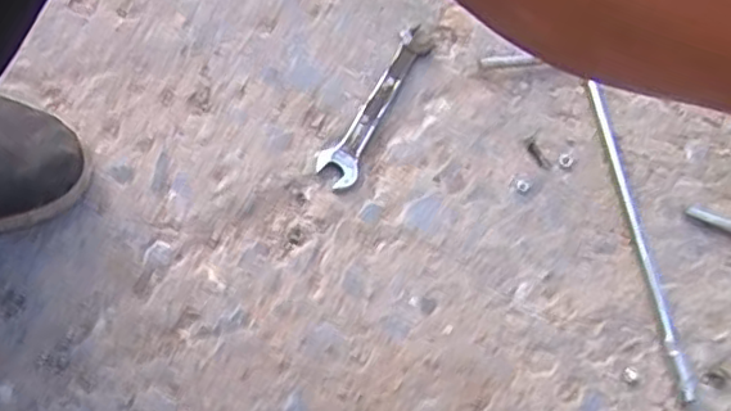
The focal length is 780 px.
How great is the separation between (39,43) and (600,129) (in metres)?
0.460

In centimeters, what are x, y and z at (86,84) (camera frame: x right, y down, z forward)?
(-22.4, -9.7, 61.5)

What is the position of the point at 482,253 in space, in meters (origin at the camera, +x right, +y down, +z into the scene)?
(0.089, 0.038, 0.607)

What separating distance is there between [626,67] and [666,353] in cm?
39.3

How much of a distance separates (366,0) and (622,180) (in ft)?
0.834

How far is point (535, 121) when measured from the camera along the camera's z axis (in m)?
0.651

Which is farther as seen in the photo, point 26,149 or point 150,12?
point 150,12

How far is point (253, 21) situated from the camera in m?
0.651

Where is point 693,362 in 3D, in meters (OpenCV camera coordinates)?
(0.244, 0.119, 0.595)

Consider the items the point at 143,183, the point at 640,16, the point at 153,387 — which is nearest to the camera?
the point at 640,16

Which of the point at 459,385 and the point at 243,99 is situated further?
the point at 243,99

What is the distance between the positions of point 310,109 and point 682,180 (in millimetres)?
302

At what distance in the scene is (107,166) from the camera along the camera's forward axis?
1.959ft

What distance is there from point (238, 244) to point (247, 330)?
6.8 cm

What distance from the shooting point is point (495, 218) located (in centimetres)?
62.1

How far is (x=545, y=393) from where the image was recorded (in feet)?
1.881

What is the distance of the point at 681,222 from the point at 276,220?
0.319 meters

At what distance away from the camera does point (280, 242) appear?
1.952 feet

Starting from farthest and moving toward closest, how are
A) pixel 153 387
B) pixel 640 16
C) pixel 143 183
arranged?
pixel 143 183, pixel 153 387, pixel 640 16

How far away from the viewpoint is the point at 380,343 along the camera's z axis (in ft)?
1.880

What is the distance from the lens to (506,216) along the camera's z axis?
2.039 ft

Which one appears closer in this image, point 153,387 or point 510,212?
point 153,387

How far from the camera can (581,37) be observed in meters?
0.256
